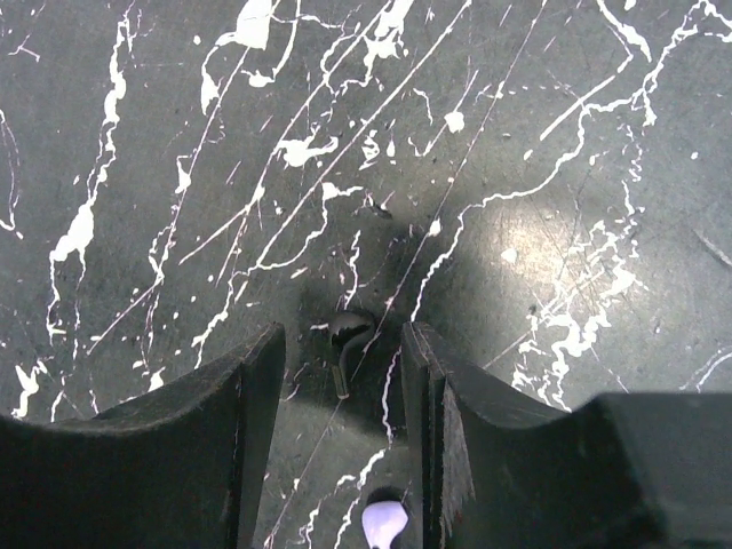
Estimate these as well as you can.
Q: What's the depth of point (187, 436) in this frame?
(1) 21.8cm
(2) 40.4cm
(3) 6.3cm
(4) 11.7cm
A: (3) 6.3cm
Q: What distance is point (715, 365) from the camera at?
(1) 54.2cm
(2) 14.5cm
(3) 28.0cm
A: (2) 14.5cm
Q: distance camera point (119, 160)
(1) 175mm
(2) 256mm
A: (1) 175mm
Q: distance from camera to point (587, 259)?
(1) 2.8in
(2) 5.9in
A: (2) 5.9in
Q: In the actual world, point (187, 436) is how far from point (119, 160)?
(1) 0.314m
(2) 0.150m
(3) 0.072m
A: (2) 0.150m
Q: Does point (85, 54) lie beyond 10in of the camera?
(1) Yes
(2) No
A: (2) No
